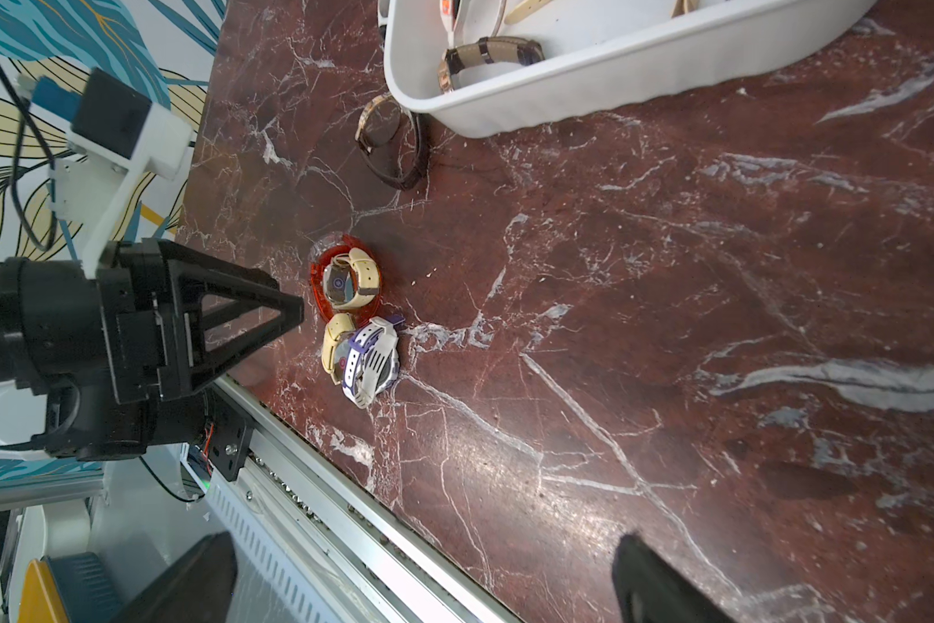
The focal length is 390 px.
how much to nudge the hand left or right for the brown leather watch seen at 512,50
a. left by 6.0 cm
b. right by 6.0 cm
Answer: b
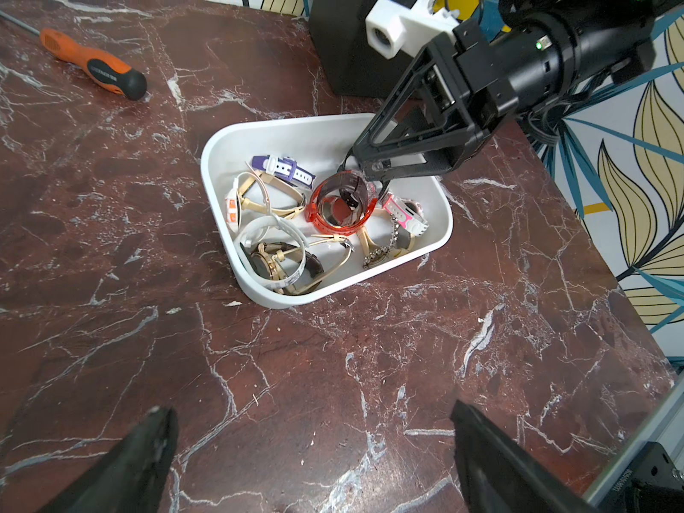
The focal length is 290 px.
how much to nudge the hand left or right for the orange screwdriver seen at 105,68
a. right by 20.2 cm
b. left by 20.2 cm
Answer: b
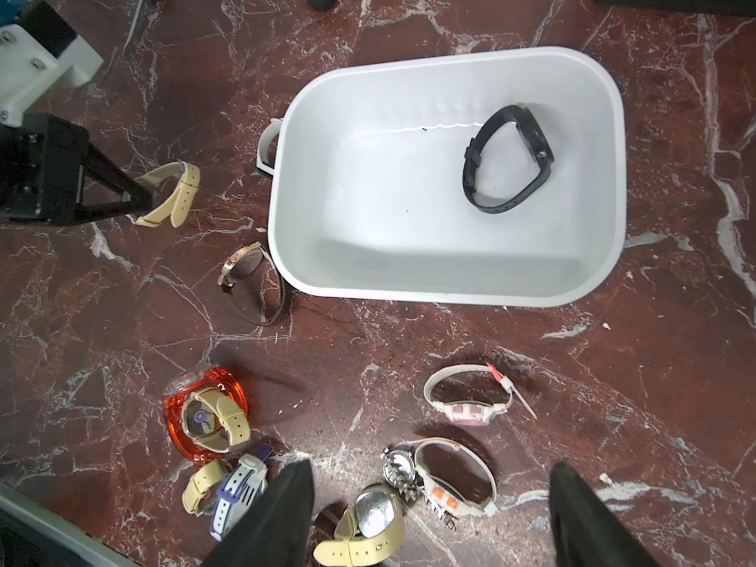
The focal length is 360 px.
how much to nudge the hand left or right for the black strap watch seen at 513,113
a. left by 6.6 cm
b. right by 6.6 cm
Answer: b
